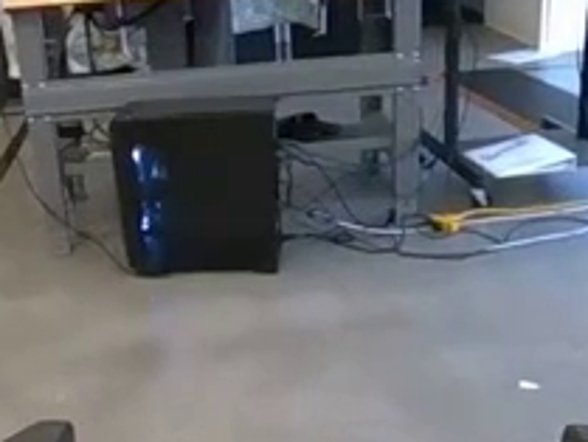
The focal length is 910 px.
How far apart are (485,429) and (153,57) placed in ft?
5.23

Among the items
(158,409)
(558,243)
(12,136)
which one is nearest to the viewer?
(158,409)

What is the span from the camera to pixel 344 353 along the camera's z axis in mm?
2227

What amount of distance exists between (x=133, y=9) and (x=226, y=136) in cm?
56.6

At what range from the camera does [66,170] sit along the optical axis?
9.278 feet

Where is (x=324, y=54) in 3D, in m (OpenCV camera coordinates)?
(0.098, -0.554, 3.157)

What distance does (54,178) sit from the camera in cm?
280.2

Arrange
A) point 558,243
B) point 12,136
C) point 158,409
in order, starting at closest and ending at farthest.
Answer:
point 158,409
point 558,243
point 12,136

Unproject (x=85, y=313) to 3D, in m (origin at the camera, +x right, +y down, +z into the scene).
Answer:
(-0.578, 0.258, 2.477)

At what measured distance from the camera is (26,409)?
2015 millimetres

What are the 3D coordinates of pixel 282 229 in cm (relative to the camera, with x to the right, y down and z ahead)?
(-4.0, 3.1, 291.3)

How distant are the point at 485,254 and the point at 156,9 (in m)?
1.24

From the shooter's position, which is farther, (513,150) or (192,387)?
(513,150)

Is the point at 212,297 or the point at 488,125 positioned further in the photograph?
the point at 488,125

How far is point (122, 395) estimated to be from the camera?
2.06m

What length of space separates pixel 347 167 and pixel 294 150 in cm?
21.7

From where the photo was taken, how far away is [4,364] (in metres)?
2.22

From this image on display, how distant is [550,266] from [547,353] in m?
0.53

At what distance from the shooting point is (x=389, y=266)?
272.0 centimetres

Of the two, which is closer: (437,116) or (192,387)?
(192,387)

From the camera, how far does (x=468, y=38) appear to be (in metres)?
5.49

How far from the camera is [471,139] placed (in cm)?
341.5

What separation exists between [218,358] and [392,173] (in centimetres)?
103.8
